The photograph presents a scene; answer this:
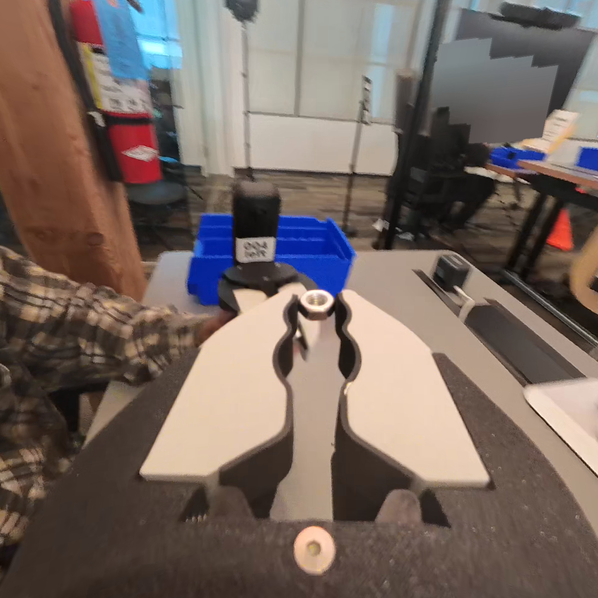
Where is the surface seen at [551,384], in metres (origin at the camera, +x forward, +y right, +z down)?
(0.478, 0.387, 0.131)

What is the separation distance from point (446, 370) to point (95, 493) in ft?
0.266

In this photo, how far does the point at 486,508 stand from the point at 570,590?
0.045 feet

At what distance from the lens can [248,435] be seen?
6.9 centimetres

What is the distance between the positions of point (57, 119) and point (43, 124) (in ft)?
0.092

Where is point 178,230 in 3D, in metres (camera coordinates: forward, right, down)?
(2.753, -0.941, -0.527)

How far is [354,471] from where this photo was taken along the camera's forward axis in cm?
6.9

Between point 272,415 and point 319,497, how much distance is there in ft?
1.009

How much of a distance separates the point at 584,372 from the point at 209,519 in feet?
2.172

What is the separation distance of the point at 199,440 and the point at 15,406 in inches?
17.08

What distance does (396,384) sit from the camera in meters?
0.081

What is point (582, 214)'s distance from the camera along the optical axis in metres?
2.309

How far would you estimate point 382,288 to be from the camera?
71.3 cm

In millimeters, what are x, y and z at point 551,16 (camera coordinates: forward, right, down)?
(3437, 2589, -2847)

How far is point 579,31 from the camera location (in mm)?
3613

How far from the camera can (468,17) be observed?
134.83 inches

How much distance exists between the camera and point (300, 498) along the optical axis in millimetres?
323

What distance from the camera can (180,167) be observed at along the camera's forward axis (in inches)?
101.32
